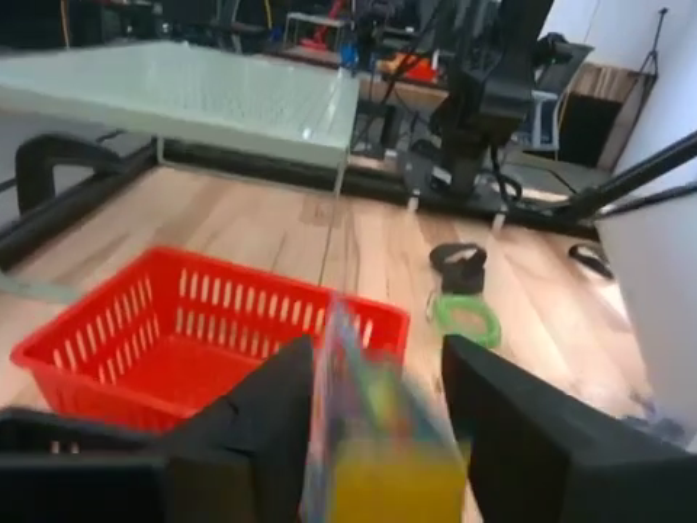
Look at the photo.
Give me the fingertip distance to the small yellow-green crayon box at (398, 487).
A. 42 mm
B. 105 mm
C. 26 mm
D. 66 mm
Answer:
A. 42 mm
